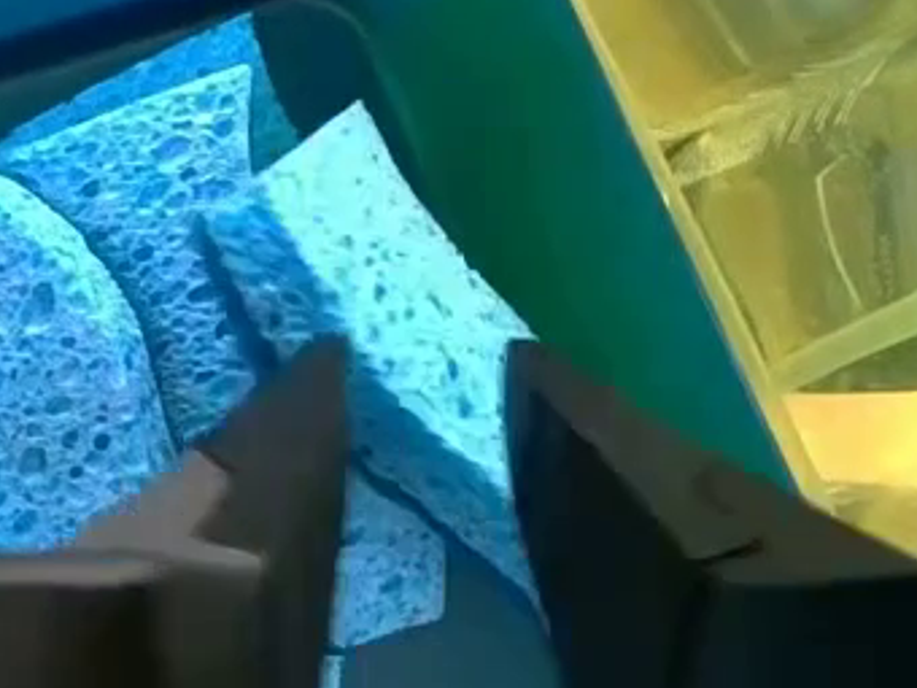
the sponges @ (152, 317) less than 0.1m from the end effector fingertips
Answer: Yes.
